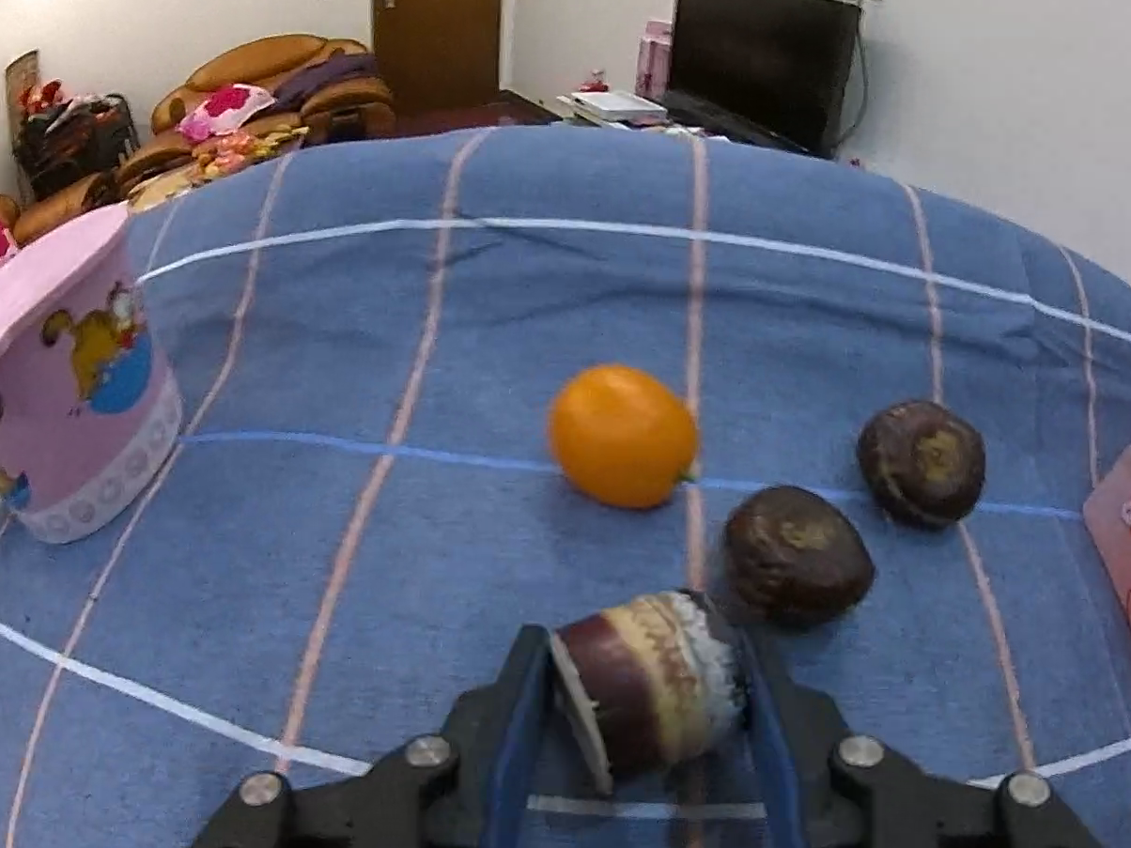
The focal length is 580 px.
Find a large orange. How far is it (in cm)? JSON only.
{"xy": [625, 439], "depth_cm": 14.1}
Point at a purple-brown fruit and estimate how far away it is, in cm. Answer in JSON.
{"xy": [922, 464], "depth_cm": 15.4}
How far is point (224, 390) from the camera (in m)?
0.171
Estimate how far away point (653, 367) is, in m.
0.183
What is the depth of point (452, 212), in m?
0.183
